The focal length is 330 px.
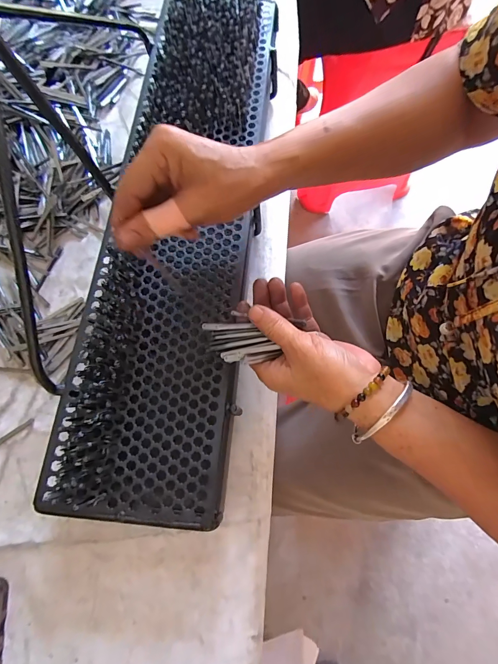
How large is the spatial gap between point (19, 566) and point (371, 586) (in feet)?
2.62

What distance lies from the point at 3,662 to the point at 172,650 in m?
0.15

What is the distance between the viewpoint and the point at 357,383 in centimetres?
22.9

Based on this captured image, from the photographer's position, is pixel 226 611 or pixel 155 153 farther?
pixel 226 611

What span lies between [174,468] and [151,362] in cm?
9.2

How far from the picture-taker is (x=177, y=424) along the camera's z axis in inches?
11.19

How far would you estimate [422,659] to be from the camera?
737 mm

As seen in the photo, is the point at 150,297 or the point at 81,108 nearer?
the point at 150,297

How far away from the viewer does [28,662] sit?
0.31 m

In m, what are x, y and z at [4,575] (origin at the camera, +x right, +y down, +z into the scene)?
(-0.226, 0.227, 0.325)

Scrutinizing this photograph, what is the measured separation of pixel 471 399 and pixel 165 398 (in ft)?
0.88

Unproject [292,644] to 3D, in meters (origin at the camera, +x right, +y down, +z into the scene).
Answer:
(0.058, 0.407, 0.426)

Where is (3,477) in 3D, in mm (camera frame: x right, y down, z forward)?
(-246, 147, 352)

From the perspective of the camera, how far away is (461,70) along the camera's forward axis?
255 mm

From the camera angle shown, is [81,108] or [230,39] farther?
[81,108]

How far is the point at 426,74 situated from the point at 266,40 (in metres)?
0.23

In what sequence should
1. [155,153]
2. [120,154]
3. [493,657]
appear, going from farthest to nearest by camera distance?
[493,657] → [120,154] → [155,153]

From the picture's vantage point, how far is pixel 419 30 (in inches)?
24.04

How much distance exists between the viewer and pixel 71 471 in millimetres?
276

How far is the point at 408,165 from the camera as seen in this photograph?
12.03 inches

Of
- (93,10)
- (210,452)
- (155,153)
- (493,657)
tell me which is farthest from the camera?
(493,657)

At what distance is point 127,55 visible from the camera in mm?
489

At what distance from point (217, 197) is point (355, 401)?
0.17 m
